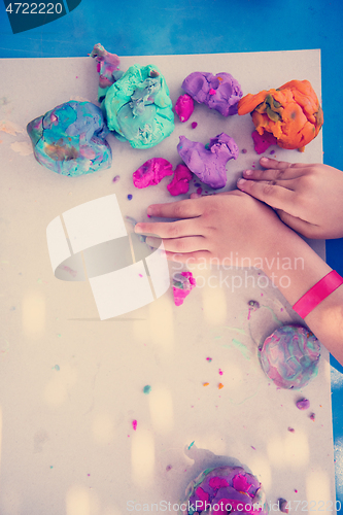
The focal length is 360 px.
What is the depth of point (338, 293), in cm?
30.2
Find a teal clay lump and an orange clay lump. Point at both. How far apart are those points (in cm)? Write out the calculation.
Teal clay lump: at (139, 107), depth ≈ 28.9 cm
Orange clay lump: at (285, 113), depth ≈ 29.0 cm
Offset across the image ≈ 11.9 cm
Depth offset = 29.0 − 28.9 = 0.1 cm
Straight-line distance = √(offset across the image² + depth offset²) = √(11.9² + 0.1²) = 11.9 cm
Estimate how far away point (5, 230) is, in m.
0.328
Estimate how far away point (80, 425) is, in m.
0.323
